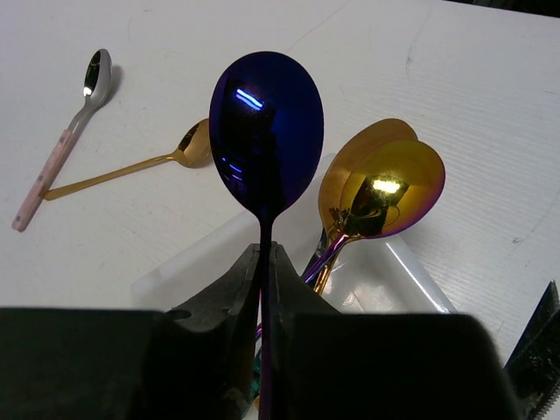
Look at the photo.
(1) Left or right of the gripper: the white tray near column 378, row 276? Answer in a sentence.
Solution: With respect to the fingers, the white tray is located on the right.
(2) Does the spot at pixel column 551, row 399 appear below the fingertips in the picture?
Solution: Yes.
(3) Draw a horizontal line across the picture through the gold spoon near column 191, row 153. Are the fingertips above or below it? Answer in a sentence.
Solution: The fingertips appear below the gold spoon near column 191, row 153 in the picture.
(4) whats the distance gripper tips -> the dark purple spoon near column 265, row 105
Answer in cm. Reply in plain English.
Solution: Distance from the fingertips to the dark purple spoon near column 265, row 105: 6.4 centimetres.
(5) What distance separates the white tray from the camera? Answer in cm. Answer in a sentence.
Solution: The camera is separated from the white tray by 23.5 centimetres.
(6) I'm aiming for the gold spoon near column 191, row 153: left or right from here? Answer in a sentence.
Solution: Relative to the end effector, the gold spoon near column 191, row 153 falls on the left.
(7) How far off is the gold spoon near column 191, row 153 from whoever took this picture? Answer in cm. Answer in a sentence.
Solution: The estimated depth of the gold spoon near column 191, row 153 from the camera is 29.9 centimetres.
